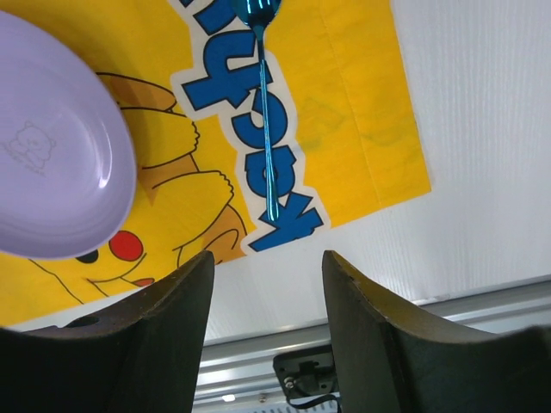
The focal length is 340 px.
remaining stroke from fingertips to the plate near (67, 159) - 13.6 cm
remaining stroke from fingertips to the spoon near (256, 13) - 17.3 cm
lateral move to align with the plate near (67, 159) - Left: 17.3 cm
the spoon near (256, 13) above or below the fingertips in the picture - Above
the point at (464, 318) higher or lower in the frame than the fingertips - Lower
